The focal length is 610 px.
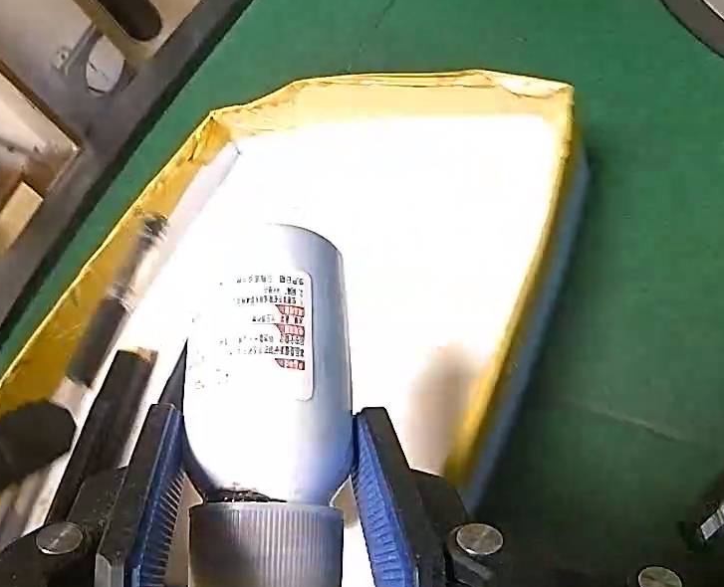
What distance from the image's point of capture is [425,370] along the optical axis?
0.194 metres

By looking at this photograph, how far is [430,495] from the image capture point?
93 millimetres

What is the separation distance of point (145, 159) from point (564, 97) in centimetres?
25.4

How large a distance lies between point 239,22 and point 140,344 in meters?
0.254

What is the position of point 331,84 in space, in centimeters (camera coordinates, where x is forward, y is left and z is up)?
(23.0, 1.0, 8.1)

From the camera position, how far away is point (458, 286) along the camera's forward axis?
20.5 cm

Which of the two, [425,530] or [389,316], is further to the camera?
[389,316]

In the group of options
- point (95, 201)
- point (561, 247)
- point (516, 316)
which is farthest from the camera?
point (95, 201)

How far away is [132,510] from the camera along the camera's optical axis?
82 mm

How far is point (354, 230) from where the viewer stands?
0.238 meters

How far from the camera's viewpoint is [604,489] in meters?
0.159

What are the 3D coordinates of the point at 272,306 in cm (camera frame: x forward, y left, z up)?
(11.5, 1.7, -0.3)

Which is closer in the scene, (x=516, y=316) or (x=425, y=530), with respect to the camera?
(x=425, y=530)

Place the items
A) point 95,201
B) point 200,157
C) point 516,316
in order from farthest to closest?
point 95,201 → point 200,157 → point 516,316

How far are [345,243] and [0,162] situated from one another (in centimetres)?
176.2

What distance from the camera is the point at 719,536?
138 millimetres

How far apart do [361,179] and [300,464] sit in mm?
162

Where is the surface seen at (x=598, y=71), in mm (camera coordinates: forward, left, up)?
(239, -104, 93)

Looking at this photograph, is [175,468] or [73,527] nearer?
[73,527]

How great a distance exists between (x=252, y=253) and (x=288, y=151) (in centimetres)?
16.3

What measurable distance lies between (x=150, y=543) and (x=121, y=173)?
0.313 meters

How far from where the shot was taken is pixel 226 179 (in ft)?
0.939

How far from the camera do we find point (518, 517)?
0.542 feet
